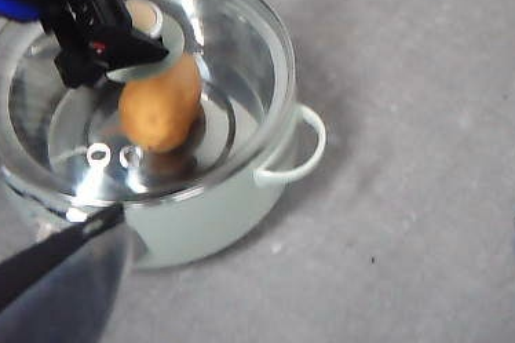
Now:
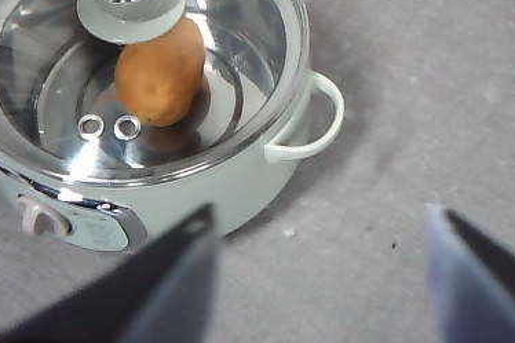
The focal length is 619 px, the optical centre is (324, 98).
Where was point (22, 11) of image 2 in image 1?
[34, 49]
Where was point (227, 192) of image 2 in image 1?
[221, 212]
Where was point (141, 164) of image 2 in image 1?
[142, 187]
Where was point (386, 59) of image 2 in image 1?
[368, 89]
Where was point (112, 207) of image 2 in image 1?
hidden
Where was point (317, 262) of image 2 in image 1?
[302, 276]
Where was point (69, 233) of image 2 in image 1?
hidden
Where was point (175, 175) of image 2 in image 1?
[172, 197]
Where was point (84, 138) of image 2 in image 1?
[91, 164]
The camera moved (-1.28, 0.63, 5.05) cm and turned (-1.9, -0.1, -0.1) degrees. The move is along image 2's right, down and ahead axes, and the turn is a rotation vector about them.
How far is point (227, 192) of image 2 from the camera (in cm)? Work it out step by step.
Match in image 1: (221, 212)
Lens distortion: small
Corrected for the turn = (221, 212) rotated by (1.9, 0.1, 0.1) degrees = (222, 191)
Parallax in x = 222 - 227 = -5 px, too small to triangulate
Depth ~ 42.1 cm
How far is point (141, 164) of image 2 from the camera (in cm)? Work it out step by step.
Match in image 1: (142, 187)
Lens distortion: small
Corrected for the turn = (142, 187) rotated by (1.9, 0.1, 0.1) degrees = (144, 166)
Parallax in x = 144 - 141 = 3 px, too small to triangulate
Depth ~ 45.9 cm
